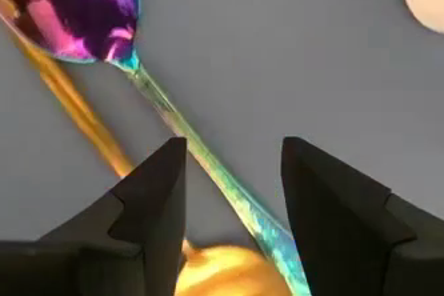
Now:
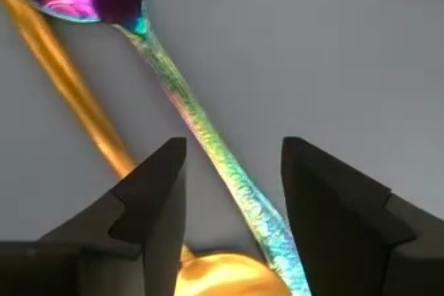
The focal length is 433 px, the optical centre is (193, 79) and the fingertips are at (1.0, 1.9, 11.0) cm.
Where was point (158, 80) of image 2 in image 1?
[151, 104]
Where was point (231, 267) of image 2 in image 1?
[230, 258]
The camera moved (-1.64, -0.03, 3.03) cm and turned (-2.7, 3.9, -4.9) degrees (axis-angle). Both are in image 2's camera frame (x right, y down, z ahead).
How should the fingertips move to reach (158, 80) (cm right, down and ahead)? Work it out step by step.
Same point in image 1: (151, 104)
Lens distortion: small
Without the rotation = (151, 104) rotated by (2.7, -3.9, 4.9) degrees = (120, 79)
Disparity in x = 120 − 158 = -38 px
Pixels from centre = 120 − 193 = -73 px
Depth = (focal length × move right − pixels from centre × move ahead) / disparity = (433 × (-1.64) − (-73) × 3.03) / (-38) = (-710.12 − (-221.19)) / (-38) = -488.93 / (-38) = 12.9 cm
Right of the camera = (x − centre x) × depth / focal length = (158 − 193) × 12.9 / 433 = -1.0 cm
Down from the camera = (y − centre y) × depth / focal length = (80 − 79) × 12.9 / 433 = 0.0 cm
From the fingertips = (right, down, depth) − fingertips = (-1.0, 0.0, 12.9) − (1.0, 1.9, 11.0) = (-2.0, -1.9, 1.9) cm
Would closing now pinch that exact spot? no
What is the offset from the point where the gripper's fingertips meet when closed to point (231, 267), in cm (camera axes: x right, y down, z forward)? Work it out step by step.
Same point in image 1: (230, 258)
Lens distortion: small
Without the rotation = (230, 258) rotated by (2.7, -3.9, 4.9) degrees = (186, 235)
Disparity in x = 186 − 231 = -45 px
Pixels from centre = 186 − 193 = -7 px
Depth = (focal length × move right − pixels from centre × move ahead) / disparity = (433 × (-1.64) − (-7) × 3.03) / (-45) = (-710.12 − (-21.21)) / (-45) = -688.91 / (-45) = 15.3 cm
Right of the camera = (x − centre x) × depth / focal length = (231 − 193) × 15.3 / 433 = 1.3 cm
Down from the camera = (y − centre y) × depth / focal length = (267 − 79) × 15.3 / 433 = 6.6 cm
From the fingertips = (right, down, depth) − fingertips = (1.3, 6.6, 15.3) − (1.0, 1.9, 11.0) = (0.3, 4.7, 4.3) cm
Would closing now pinch that exact spot? no
